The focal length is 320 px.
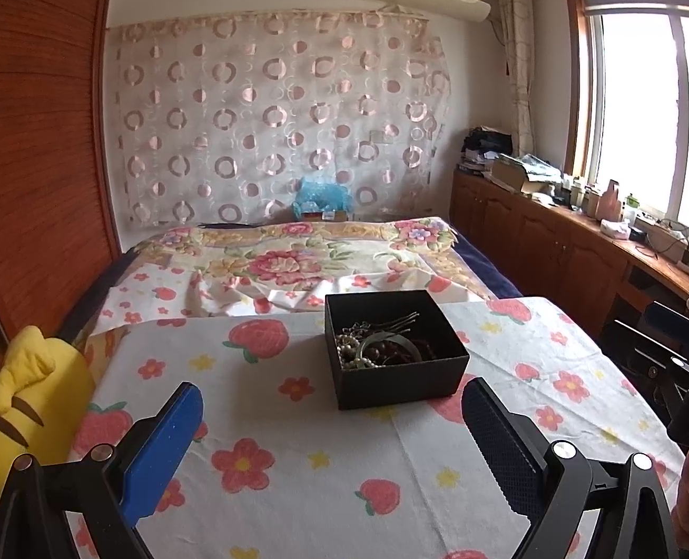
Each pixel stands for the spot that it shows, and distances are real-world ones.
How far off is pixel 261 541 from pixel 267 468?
0.227 feet

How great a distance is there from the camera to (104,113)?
1513mm

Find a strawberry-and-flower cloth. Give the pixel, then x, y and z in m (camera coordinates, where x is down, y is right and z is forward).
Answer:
(322, 503), at (0.175, -0.016, 0.209)

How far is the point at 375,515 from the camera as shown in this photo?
0.659 feet

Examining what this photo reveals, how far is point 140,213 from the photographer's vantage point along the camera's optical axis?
1.91 meters

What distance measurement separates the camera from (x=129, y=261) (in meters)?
1.04

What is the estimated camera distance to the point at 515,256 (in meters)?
1.68

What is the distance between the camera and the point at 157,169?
181.0cm

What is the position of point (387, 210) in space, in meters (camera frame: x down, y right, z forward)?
(-0.492, 0.309, 2.256)

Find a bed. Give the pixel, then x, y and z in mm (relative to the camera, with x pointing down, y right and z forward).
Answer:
[280, 261], at (-70, -244, 1223)

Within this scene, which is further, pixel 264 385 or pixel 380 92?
pixel 380 92

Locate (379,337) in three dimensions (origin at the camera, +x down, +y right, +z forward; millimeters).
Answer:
(62, 37, 343)

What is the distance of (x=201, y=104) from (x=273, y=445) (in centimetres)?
208.6

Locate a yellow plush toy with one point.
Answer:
(25, 403)

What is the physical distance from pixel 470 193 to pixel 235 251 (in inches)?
63.96

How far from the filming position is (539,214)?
1.46 meters

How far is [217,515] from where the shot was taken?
187 mm

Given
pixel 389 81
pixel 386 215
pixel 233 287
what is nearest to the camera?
pixel 233 287

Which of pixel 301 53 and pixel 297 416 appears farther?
pixel 301 53

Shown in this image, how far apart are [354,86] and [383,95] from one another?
0.655 ft

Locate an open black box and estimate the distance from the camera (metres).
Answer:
[394,350], 0.354 metres
